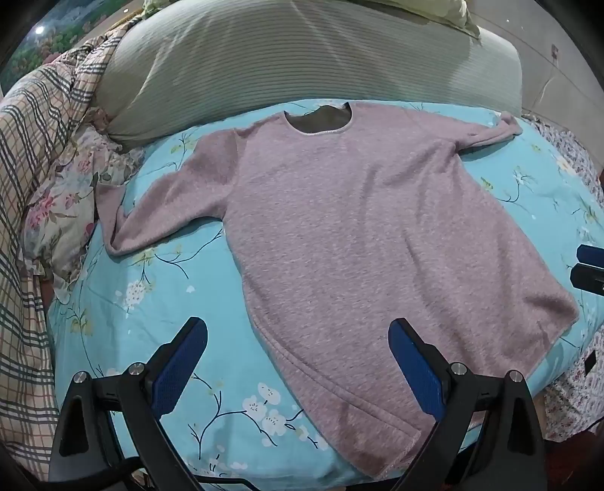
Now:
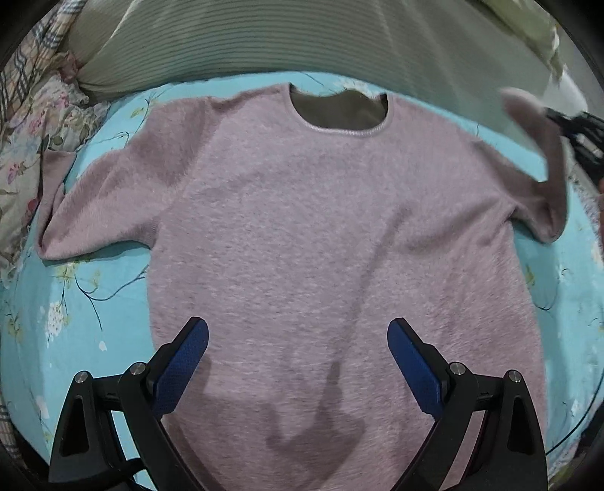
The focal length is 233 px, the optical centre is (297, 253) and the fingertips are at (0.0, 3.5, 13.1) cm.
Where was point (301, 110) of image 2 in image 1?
[296, 126]
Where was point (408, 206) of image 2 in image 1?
[379, 163]
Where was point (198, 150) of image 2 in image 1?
[238, 160]
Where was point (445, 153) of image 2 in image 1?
[397, 127]
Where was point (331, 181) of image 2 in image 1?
[327, 160]
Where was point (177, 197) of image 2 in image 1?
[234, 187]
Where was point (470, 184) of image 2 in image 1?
[419, 140]
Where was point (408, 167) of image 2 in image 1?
[374, 142]
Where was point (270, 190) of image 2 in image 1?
[293, 172]
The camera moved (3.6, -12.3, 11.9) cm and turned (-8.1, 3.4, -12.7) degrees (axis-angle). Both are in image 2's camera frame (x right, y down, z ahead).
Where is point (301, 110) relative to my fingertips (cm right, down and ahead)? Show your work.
Match in image 1: (296, 126)
Lens distortion: too large to triangulate
Estimated depth ≈ 27.2 cm
Right of the camera ≈ 0.5 cm
Down from the camera ≈ -19.2 cm
Offset = (right, down, depth) − fingertips = (0.5, -19.2, 27.2) − (0.0, 3.5, 13.1) = (0.5, -22.7, 14.1) cm
Between the fingers? no
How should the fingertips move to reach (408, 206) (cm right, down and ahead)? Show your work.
Match in image 1: (379, 163)
Lens distortion: too large to triangulate
Estimated depth ≈ 22.1 cm
Right of the camera ≈ 11.6 cm
Down from the camera ≈ -4.8 cm
Offset = (right, down, depth) − fingertips = (11.6, -4.8, 22.1) − (0.0, 3.5, 13.1) = (11.6, -8.3, 9.0) cm
Between the fingers? no
